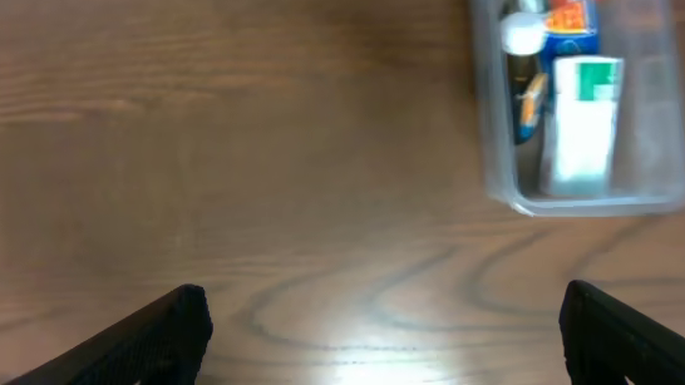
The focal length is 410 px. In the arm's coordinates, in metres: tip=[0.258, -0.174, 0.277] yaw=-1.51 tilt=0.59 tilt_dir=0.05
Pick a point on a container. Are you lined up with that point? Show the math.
Container: pixel (646, 177)
Going straight down, the gripper lands at: (372, 238)
Offset right in the image ≈ 0.261 m
Offset up in the image ≈ 0.059 m
Image right, in the arm's axes = (cos(yaw), sin(yaw)) = (cos(-1.51), sin(-1.51)) = (0.061, -0.998)
Image up, in the arm's axes = (-sin(yaw), cos(yaw)) = (0.998, 0.061)
Move = offset right * image right + offset up * image up = 0.261 * (0.061, -0.998) + 0.059 * (0.998, 0.061) = (0.075, -0.257) m
Target = tip + move = (0.258, -0.174) + (0.075, -0.257) = (0.333, -0.431) m
Length of the move = sqrt(0.075^2 + (-0.257)^2) = 0.268 m
Lined up (within 0.02 m)? 0.268 >= 0.02, so no
